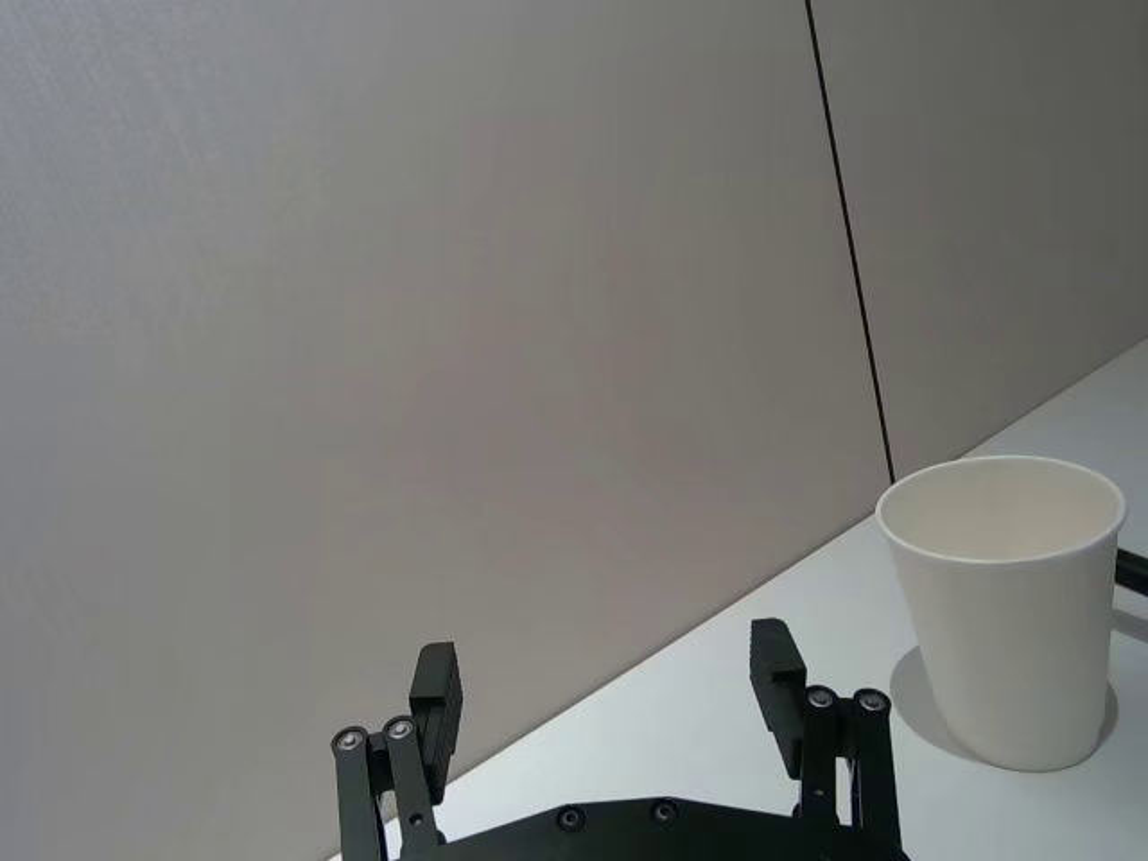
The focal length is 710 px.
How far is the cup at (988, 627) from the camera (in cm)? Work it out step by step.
True size ≈ 13.0 cm
Endpoints: (975, 752), (1006, 456)
Size in the image = √((1006 − 975)² + (752 − 456)²) = 298 px
Distance from the camera = focal length × true size / size in the image = 710 × 13.0 / 298 = 31.0 cm
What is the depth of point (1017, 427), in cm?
56.6
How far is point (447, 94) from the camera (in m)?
0.339
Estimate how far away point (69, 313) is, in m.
0.281
